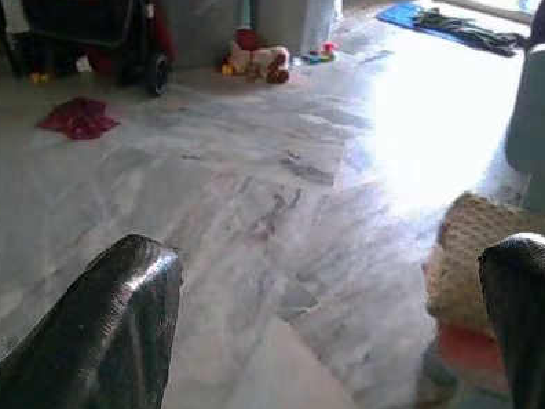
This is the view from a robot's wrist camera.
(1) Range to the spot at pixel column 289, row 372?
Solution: Approximately 102.8 cm.
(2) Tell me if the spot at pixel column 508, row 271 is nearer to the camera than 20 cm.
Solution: Yep.
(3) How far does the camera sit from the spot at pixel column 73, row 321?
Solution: Approximately 7.1 cm.
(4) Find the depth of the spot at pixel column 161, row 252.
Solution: Approximately 9.5 cm.
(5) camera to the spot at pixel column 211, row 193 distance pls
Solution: Approximately 145.8 cm.
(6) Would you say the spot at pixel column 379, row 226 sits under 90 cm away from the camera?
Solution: Nope.
